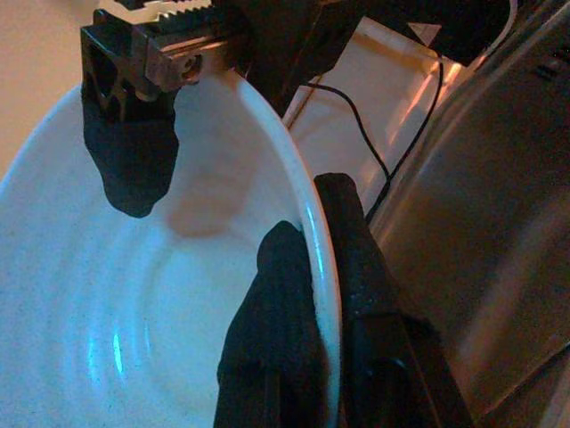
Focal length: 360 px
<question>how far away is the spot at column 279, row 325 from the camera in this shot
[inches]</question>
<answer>2.5 in.</answer>
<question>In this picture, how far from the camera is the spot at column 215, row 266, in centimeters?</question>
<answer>14.2 cm.</answer>
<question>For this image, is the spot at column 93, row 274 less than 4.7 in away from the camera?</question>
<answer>No.</answer>
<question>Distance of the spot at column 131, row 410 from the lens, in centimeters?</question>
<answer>14.6 cm.</answer>
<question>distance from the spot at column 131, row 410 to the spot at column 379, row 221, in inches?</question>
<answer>17.5 in.</answer>
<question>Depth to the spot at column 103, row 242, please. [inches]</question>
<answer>6.4 in.</answer>
